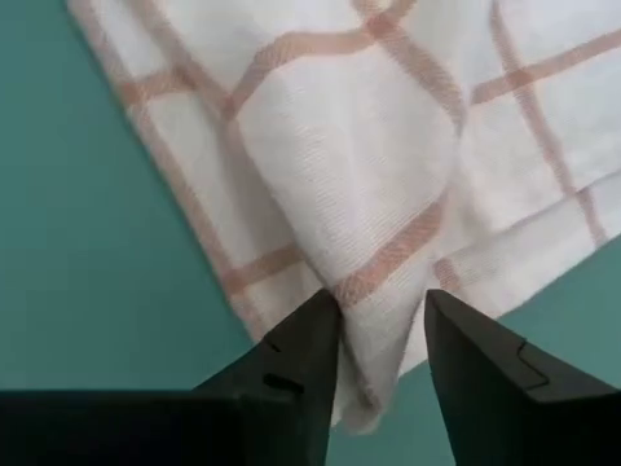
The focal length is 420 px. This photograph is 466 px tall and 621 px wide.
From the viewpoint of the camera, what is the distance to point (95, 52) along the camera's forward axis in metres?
0.13

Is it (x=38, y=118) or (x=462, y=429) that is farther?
(x=38, y=118)

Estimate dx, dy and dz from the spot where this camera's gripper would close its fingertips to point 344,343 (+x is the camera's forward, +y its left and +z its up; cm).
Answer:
(-1.3, 1.0, -0.6)

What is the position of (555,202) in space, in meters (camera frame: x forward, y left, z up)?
(0.135, -0.082, 0.010)

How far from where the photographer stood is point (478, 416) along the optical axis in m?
0.07

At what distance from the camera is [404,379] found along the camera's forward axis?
14.2cm

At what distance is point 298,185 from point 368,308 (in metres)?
0.03

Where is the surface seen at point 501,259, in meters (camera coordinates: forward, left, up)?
(0.132, -0.062, -0.009)

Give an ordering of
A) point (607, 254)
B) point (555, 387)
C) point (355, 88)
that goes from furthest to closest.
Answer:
point (607, 254) > point (355, 88) > point (555, 387)

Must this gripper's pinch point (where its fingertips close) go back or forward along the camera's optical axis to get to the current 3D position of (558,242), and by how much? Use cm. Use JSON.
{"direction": "forward", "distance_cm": 3.0}

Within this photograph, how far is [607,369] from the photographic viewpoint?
0.520ft

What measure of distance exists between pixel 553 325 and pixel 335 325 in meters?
0.11

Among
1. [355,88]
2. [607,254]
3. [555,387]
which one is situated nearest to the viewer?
[555,387]

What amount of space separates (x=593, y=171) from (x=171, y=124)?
0.455 feet

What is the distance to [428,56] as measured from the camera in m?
0.12

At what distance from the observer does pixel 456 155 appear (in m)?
0.12

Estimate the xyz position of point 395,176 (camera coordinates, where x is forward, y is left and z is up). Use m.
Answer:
(0.108, -0.022, 0.015)

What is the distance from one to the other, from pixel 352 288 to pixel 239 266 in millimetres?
42

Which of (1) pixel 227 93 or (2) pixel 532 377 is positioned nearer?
(2) pixel 532 377

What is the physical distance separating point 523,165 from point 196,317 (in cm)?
11.6

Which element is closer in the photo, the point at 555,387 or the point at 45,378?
the point at 555,387

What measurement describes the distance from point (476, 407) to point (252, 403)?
50mm

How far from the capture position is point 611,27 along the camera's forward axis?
146 millimetres

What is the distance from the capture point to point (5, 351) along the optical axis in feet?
0.41

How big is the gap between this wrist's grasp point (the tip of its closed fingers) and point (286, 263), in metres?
0.03

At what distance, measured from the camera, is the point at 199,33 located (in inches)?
4.60

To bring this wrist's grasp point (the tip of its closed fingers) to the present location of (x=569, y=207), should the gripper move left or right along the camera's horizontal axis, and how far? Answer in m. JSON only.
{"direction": "right", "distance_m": 0.072}
